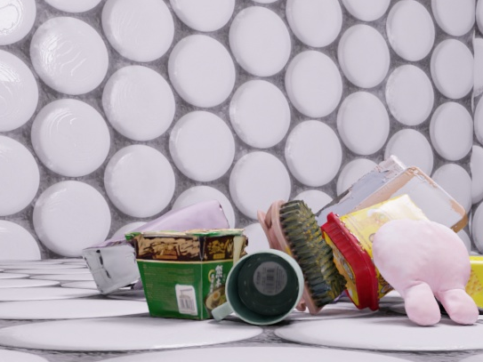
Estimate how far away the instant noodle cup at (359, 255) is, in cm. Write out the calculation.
Endpoints: (333, 212), (373, 310)
Actual span: about 13.7 cm
Span in the image = sqrt((373 - 333)^2 + (310 - 212)^2) = 106 px
Focal length: about 820 px
Distance = focal length * actual span / span in the image = 820 * 13.7 / 106 = 106.0 cm
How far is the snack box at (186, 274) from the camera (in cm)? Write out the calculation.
Endpoints: (126, 238), (247, 238)
Actual span: about 14.5 cm
Span in the image = 247 - 126 = 121 px
Distance = focal length * actual span / span in the image = 820 * 14.5 / 121 = 98.3 cm
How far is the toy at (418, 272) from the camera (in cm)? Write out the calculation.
Endpoints: (373, 263), (470, 263)
Actual span: about 11.3 cm
Span in the image = 470 - 373 = 97 px
Distance = focal length * actual span / span in the image = 820 * 11.3 / 97 = 95.5 cm
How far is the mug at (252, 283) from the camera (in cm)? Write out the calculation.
Endpoints: (225, 287), (304, 287)
Actual span: about 9.1 cm
Span in the image = 304 - 225 = 79 px
Distance = focal length * actual span / span in the image = 820 * 9.1 / 79 = 94.5 cm
